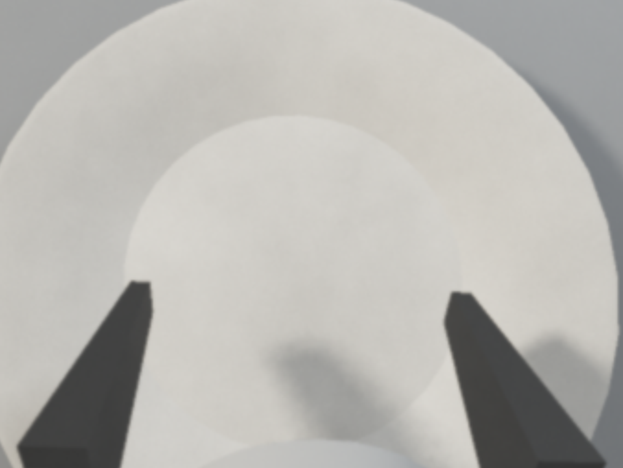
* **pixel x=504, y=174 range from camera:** 20.0cm
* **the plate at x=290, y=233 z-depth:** 19.9cm
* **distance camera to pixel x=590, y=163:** 21.7cm
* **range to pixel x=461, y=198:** 20.3cm
